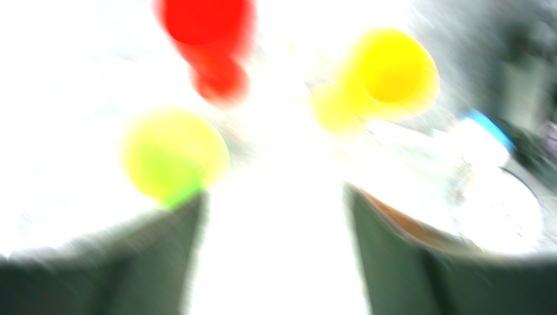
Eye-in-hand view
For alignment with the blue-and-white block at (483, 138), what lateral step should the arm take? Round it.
right: 32 centimeters
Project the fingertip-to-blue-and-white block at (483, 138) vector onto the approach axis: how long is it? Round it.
22 centimeters
